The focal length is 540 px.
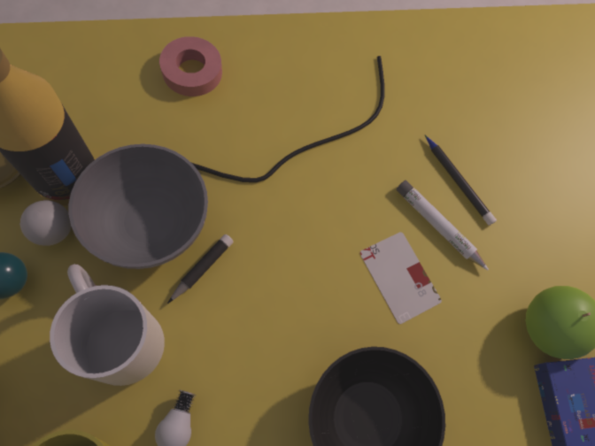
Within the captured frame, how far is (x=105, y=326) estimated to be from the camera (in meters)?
0.51

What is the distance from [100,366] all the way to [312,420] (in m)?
0.20

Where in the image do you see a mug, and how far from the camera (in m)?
(105, 334), 0.511 m

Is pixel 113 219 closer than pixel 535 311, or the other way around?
pixel 535 311

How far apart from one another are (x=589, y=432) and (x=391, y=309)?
0.22 m

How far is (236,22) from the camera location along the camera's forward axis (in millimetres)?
652

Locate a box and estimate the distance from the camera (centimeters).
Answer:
[585, 403], 49.9 centimeters

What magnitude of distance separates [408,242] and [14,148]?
0.38 metres

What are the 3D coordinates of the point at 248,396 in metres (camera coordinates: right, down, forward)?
(-0.046, 0.162, 0.505)

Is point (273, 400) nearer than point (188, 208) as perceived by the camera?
Yes

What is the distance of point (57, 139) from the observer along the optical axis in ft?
1.51

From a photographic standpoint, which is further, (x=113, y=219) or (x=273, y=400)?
(x=113, y=219)

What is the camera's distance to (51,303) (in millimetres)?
521

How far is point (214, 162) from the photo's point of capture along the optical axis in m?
0.58

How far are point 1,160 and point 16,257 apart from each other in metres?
0.12

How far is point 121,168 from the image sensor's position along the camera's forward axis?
21.43 inches

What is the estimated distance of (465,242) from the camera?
1.835ft

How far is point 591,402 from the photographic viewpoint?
0.50 meters

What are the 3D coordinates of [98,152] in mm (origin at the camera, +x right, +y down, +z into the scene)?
(-208, -74, 578)

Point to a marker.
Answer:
[202,266]
